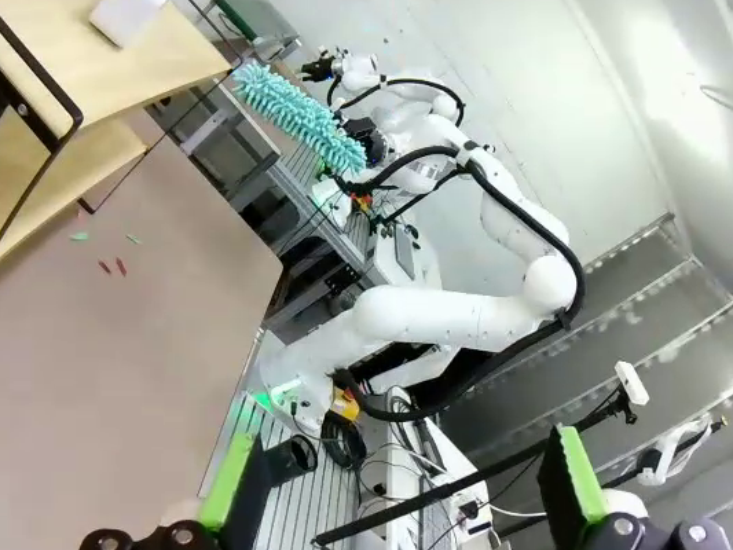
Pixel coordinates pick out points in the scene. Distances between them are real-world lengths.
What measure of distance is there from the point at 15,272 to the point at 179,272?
0.334 metres

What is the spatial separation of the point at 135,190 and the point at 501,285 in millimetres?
3604

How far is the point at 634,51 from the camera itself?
2.684 m

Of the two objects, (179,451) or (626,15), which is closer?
(179,451)

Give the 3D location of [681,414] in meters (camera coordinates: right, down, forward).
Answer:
(1.902, 0.802, 2.493)

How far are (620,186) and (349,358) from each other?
3458mm

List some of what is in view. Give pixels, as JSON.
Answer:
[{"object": "shelf", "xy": [66, 81]}]

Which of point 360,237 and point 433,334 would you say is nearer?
point 433,334

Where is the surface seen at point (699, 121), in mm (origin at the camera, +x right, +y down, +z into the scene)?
(1909, -900, 2321)

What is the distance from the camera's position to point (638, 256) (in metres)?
3.658

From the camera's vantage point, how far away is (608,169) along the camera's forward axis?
360.8 centimetres

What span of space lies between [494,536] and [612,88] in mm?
3325

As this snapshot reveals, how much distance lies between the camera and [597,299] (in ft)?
12.071

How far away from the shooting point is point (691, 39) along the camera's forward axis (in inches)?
73.90

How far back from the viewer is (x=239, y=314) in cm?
94.6

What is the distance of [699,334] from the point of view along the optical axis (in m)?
2.774

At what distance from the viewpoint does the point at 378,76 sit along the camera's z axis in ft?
6.410

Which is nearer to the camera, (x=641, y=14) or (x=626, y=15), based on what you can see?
(x=641, y=14)
